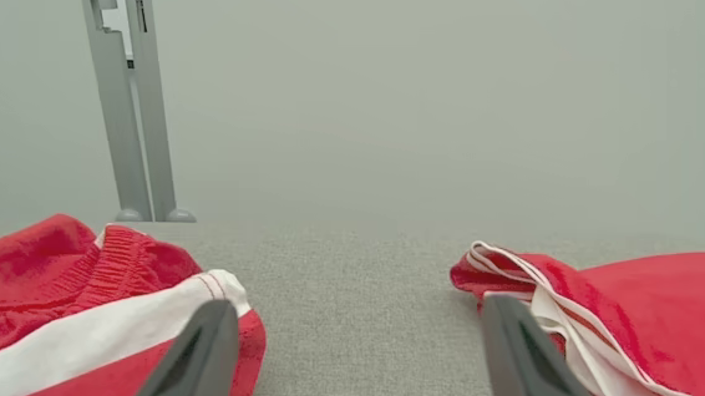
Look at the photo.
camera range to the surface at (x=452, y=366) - 12.3 inches
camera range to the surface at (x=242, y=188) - 32.4 inches
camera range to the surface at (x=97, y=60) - 29.7 inches
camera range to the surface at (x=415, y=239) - 18.0 inches
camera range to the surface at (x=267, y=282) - 15.2 inches
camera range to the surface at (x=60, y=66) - 29.7 inches
